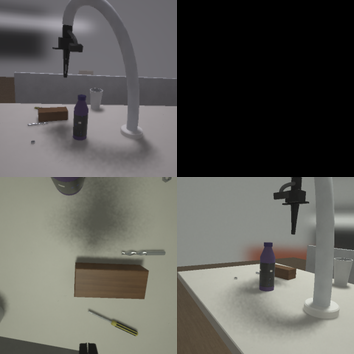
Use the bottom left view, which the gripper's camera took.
fingertip plane to the screwdriver located at (118, 325) - 7 inches
the drill bit located at (145, 253) observed depth - 12 inches
the nut located at (165, 180) from gripper fingertips - 12 inches
the screwdriver located at (118, 325) left/right of gripper - Right
lateral correction for the drill bit located at (145, 253) - Right 5 inches
